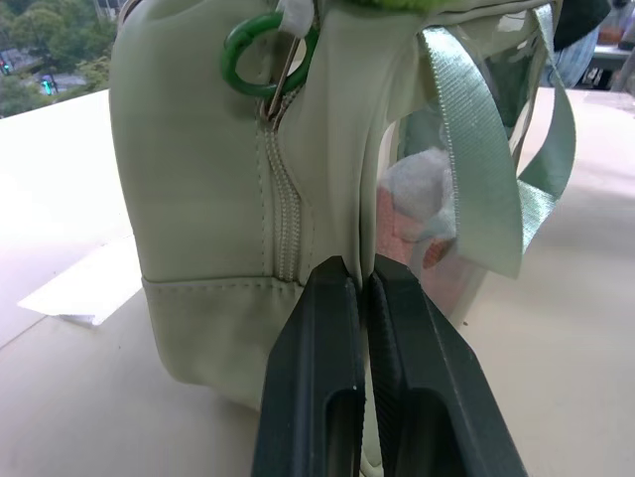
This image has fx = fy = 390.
* **depth to point <371, 89>:** 8 cm.
* **point <147, 216> distance to camera:** 12 cm.
* **point <273, 310> vs point <289, 144> farther:** Point <273, 310>.
* **depth reading for point <314, 239>:** 11 cm.
